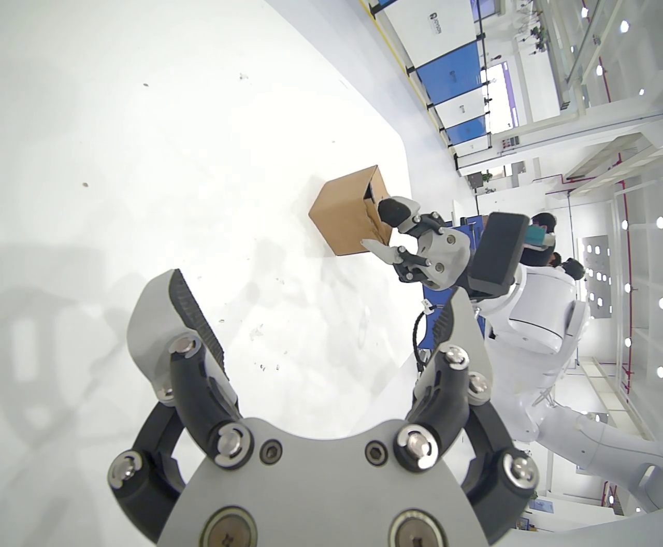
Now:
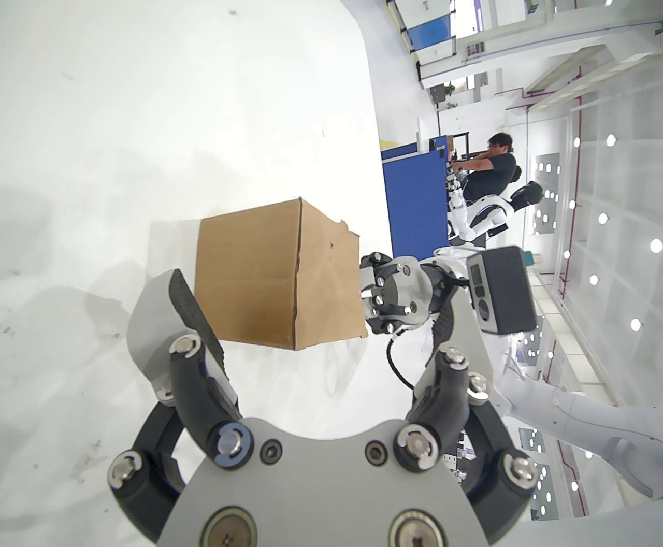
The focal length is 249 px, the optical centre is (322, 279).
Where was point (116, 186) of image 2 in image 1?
[283, 216]
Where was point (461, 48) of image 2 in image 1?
[496, 142]
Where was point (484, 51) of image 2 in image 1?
[519, 144]
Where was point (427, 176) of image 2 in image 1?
hidden
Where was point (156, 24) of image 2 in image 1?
[302, 149]
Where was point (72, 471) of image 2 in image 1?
[245, 333]
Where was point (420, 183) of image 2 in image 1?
hidden
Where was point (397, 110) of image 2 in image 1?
[436, 193]
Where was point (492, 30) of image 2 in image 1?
[527, 125]
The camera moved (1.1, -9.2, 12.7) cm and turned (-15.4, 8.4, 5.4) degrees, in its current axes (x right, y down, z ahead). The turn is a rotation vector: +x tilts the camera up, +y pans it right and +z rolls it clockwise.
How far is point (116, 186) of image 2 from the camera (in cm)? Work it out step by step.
Same point in image 1: (283, 216)
Lens distortion: too large to triangulate
Depth ≈ 12.3 cm
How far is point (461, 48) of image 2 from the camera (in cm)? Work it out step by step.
Same point in image 1: (496, 142)
Lens distortion: too large to triangulate
Depth ≈ 419.7 cm
